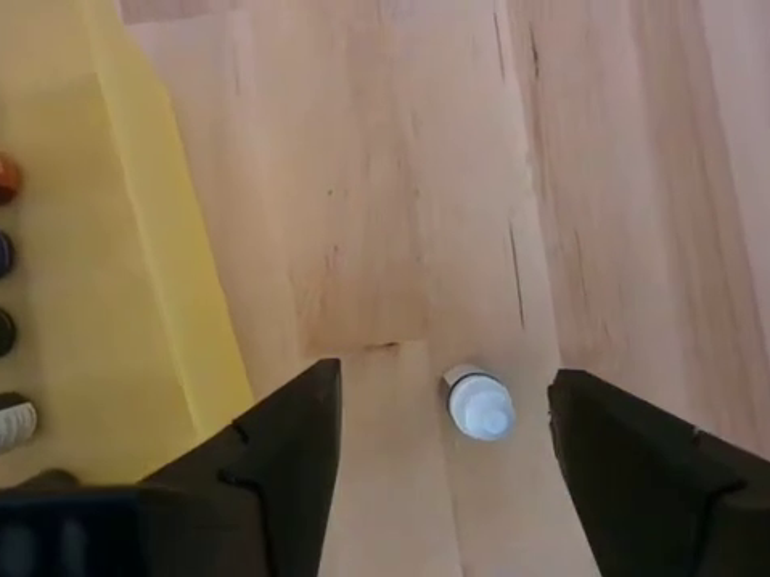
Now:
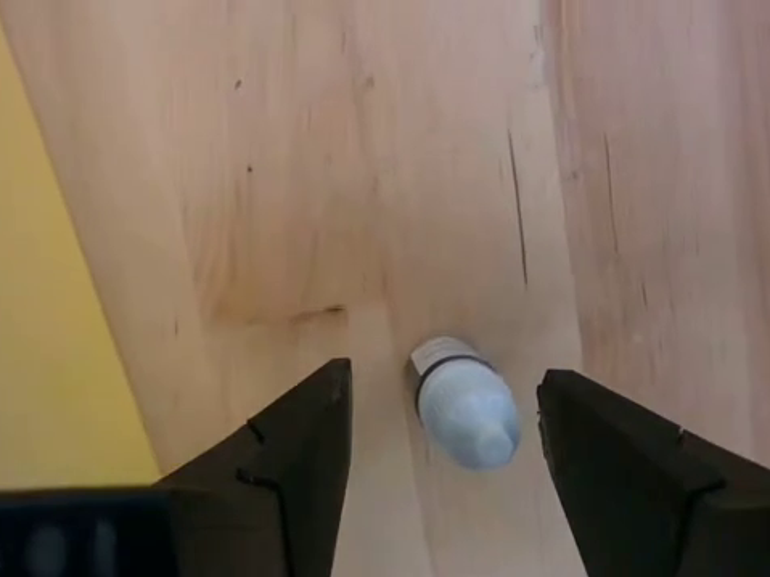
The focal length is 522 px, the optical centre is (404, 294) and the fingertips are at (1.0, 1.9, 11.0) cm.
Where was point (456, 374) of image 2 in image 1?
[476, 386]
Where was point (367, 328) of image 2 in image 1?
[412, 357]
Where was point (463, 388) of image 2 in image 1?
[481, 397]
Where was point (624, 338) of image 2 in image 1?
[594, 367]
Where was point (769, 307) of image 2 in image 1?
[699, 346]
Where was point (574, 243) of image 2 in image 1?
[556, 298]
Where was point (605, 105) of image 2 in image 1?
[575, 205]
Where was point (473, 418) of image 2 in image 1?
[488, 420]
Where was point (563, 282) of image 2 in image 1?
[549, 325]
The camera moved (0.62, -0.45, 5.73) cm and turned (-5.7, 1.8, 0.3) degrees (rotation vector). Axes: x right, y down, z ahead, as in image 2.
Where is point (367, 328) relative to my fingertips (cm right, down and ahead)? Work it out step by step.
Same point in image 1: (412, 357)
Lens distortion: small
Without the rotation = (412, 357) rotated by (5.7, -1.8, -0.3) degrees = (396, 305)
Disparity in x = 396 - 367 = 29 px
Pixels from centre = 396 - 404 = -8 px
Depth = (focal length × move right - pixels from centre × move ahead) / disparity = (522 × 0.62 - (-8) × 5.73) / 29 = (323.64 - (-45.84)) / 29 = 369.48 / 29 = 12.7 cm
Right of the camera = (x - centre x) × depth / focal length = (367 - 404) × 12.7 / 522 = -0.9 cm
Down from the camera = (y - centre y) × depth / focal length = (328 - 294) × 12.7 / 522 = 0.8 cm
From the fingertips = (right, down, depth) - fingertips = (-0.9, 0.8, 12.7) - (1.0, 1.9, 11.0) = (-1.9, -1.1, 1.7) cm
Would closing now pinch that exact spot? no
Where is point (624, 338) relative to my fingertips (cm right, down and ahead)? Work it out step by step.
Same point in image 1: (594, 367)
Lens distortion: small
Without the rotation = (594, 367) rotated by (5.7, -1.8, -0.3) degrees = (574, 313)
Disparity in x = 574 - 624 = -50 px
Pixels from centre = 574 - 404 = 170 px
Depth = (focal length × move right - pixels from centre × move ahead) / disparity = (522 × 0.62 - 170 × 5.73) / (-50) = (323.64 - 974.1) / (-50) = -650.46 / (-50) = 13.0 cm
Right of the camera = (x - centre x) × depth / focal length = (624 - 404) × 13.0 / 522 = 5.5 cm
Down from the camera = (y - centre y) × depth / focal length = (338 - 294) × 13.0 / 522 = 1.1 cm
From the fingertips = (right, down, depth) - fingertips = (5.5, 1.1, 13.0) - (1.0, 1.9, 11.0) = (4.5, -0.8, 2.0) cm
Would closing now pinch that exact spot? no
